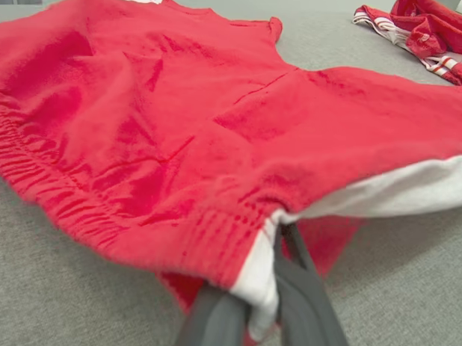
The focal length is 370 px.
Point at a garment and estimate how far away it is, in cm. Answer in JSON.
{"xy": [441, 36], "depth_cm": 42.3}
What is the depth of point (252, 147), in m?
0.216
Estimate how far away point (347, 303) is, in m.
0.175
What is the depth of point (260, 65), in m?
0.301
